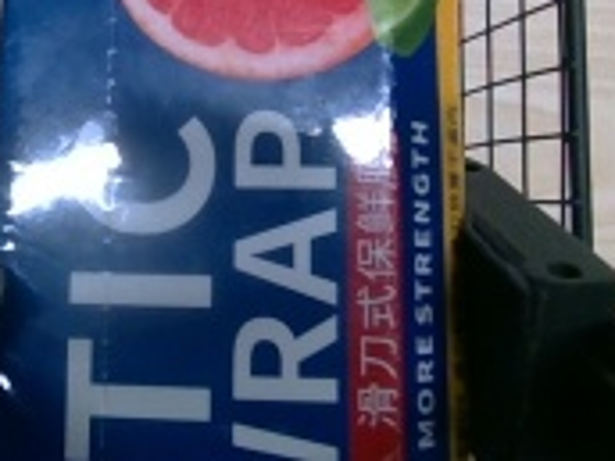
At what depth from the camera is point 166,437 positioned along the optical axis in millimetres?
65

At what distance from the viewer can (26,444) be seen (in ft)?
0.21

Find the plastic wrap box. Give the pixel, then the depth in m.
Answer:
(219, 173), 0.067 m

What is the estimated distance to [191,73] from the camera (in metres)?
0.07

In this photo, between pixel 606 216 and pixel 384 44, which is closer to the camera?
pixel 384 44

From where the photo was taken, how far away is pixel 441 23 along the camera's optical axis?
0.240ft

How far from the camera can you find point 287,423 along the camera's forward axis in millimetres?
67

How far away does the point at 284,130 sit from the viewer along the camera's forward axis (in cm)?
6.9

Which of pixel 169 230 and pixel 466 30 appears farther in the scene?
pixel 466 30

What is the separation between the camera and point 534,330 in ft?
0.24

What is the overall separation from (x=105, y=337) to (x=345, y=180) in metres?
0.03

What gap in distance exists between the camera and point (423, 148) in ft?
0.24

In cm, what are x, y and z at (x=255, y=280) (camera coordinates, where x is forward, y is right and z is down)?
(6.8, -0.5, 0.4)

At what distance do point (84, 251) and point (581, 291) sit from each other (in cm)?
4.2

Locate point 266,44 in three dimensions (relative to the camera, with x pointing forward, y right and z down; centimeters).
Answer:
(6.9, -0.4, -1.7)

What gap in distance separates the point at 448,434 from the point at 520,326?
1.1 cm
